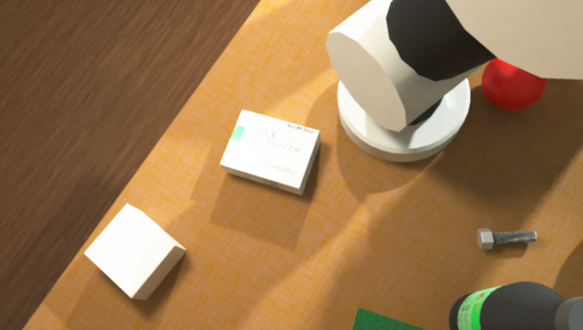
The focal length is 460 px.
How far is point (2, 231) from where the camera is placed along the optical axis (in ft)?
4.783

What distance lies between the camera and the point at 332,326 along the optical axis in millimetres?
469

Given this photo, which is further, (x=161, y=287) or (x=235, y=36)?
(x=235, y=36)

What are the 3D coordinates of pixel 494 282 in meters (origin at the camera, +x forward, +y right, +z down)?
(0.464, 0.206, 0.119)

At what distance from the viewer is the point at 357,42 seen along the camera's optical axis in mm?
370

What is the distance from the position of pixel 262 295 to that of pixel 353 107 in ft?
0.746

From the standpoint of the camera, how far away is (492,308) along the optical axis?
1.072 ft

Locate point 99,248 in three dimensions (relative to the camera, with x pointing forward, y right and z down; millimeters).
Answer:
(486, -204, 89)

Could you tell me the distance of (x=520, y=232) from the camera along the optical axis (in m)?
0.465

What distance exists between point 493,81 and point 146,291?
16.94 inches

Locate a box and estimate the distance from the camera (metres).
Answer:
[135,253], 0.480 metres

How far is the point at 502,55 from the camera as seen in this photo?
0.757 feet

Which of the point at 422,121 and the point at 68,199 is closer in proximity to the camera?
the point at 422,121

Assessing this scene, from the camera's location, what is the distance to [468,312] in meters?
0.384

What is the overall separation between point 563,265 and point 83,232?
133.7cm

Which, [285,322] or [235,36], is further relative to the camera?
[235,36]

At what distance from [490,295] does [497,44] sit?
20.6 centimetres

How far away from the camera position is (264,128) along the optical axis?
0.519m

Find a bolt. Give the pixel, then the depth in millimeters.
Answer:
[503, 237], 464 millimeters
